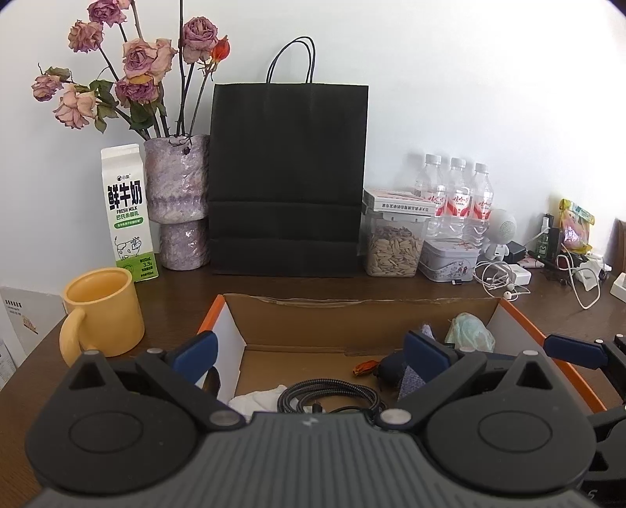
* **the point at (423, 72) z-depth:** 48 cm
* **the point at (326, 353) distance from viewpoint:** 31 cm
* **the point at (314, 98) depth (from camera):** 41 cm
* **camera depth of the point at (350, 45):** 46 cm
